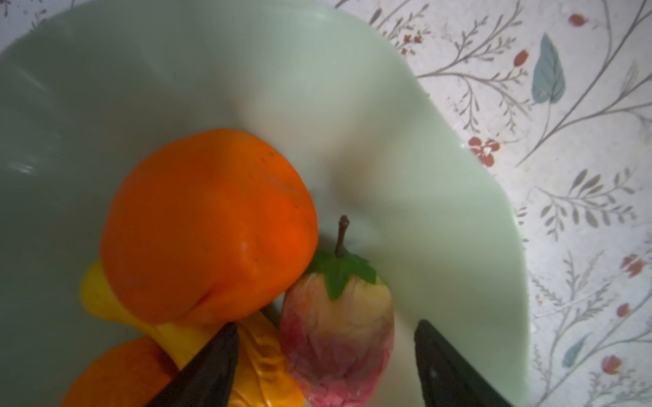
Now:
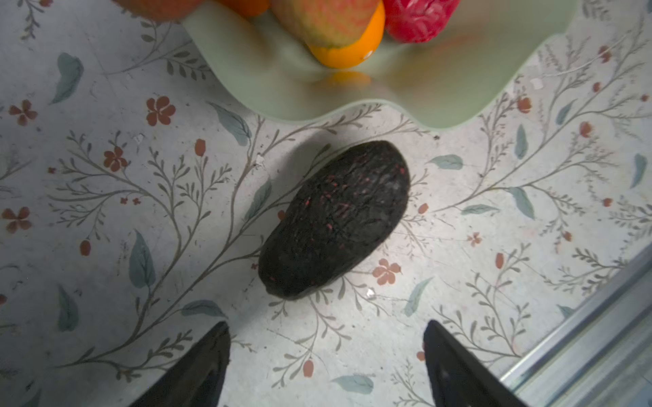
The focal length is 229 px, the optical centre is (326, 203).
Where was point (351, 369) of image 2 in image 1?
out of view
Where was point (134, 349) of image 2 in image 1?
out of view
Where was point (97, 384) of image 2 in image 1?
out of view
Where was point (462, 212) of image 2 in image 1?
out of view
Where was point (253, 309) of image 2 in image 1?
out of view
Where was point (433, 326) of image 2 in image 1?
on the gripper
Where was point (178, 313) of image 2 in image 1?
out of view
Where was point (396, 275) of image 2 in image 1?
out of view
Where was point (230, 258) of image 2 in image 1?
out of view
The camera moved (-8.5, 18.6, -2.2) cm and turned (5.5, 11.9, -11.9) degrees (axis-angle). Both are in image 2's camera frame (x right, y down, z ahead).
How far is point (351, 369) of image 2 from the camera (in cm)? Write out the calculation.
Match in image 1: out of view, so can't triangulate
Estimated depth ≈ 15.4 cm
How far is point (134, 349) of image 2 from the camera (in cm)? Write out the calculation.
Match in image 1: out of view, so can't triangulate
Estimated depth ≈ 13.5 cm
